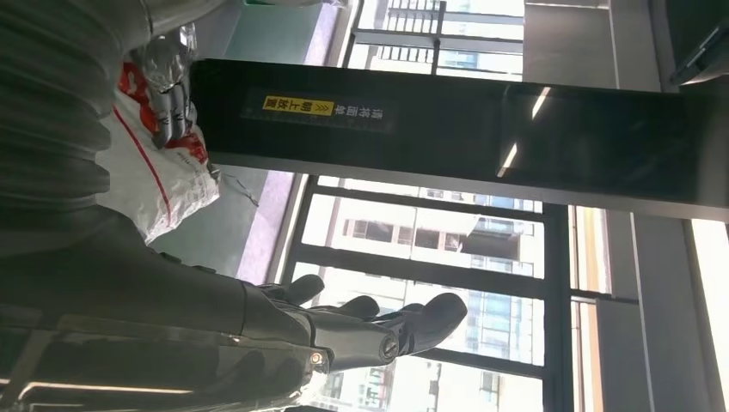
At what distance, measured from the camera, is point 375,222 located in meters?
2.996

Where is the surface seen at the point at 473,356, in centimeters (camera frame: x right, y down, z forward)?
(73.7, 97.7, 246.7)

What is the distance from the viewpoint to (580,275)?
249.2cm

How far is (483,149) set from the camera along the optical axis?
428 millimetres

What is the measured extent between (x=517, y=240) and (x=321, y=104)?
2.573 m

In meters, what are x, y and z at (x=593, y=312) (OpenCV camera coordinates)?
(1.466, 0.644, 2.334)

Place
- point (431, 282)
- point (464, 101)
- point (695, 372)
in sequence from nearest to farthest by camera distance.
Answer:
point (464, 101) < point (695, 372) < point (431, 282)

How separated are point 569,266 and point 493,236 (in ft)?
1.765

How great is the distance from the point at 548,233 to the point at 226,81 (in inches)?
105.99

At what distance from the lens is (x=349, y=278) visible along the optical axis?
283.4cm

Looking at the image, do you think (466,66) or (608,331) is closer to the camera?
(608,331)

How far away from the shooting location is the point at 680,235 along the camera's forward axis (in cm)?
219.1

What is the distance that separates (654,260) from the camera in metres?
2.175

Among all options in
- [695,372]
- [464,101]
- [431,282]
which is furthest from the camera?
[431,282]

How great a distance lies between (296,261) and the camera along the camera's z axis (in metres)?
2.895

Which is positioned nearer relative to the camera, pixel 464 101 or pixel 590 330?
pixel 464 101

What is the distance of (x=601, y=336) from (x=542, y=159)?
237.6 centimetres

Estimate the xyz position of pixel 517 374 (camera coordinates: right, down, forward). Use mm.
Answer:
(1001, 1061, 2377)

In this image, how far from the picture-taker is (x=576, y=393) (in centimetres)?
221.6

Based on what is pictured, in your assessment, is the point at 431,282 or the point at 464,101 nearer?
the point at 464,101

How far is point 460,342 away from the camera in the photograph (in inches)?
99.19

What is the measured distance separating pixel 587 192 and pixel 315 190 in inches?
110.19

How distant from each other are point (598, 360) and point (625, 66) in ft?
7.285
